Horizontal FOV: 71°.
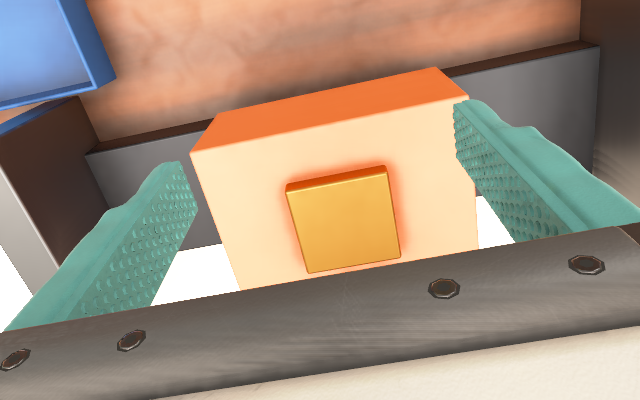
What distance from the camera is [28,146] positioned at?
288mm

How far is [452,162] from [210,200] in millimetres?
145

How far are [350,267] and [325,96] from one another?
115 millimetres

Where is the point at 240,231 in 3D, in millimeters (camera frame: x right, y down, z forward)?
(-50, 20, 282)

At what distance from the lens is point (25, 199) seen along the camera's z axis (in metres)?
0.277

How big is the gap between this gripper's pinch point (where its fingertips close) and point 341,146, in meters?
0.073

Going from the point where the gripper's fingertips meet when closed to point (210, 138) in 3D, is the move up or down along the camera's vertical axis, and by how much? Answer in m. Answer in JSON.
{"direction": "up", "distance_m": 0.021}

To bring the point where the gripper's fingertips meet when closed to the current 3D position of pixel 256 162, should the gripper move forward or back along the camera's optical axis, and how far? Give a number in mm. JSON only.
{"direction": "forward", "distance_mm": 75}

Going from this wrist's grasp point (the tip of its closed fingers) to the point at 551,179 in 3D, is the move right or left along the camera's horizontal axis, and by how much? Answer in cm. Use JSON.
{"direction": "right", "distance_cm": 5.6}

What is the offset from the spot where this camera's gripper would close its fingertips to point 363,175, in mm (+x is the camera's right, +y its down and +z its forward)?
(25, 3, 67)

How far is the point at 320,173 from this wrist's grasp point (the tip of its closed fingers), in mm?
78

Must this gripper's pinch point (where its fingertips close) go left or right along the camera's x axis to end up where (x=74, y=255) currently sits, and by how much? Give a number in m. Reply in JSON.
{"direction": "left", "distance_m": 0.069}

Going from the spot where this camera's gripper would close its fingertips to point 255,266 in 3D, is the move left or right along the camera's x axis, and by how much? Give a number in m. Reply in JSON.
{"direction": "left", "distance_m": 0.041}

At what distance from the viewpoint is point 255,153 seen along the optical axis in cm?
25.8

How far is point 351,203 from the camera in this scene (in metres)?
0.259

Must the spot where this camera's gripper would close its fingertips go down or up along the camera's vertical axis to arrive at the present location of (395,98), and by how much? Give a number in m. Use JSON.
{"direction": "up", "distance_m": 0.043}

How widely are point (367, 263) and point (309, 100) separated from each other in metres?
0.115

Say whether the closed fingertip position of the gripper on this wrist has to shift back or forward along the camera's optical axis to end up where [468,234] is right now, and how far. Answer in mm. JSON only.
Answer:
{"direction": "forward", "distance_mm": 97}

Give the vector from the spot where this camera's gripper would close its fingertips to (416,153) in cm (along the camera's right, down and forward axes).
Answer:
(5.6, -1.0, 7.2)

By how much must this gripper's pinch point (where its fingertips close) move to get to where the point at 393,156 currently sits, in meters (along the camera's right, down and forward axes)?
(0.043, -0.008, 0.073)
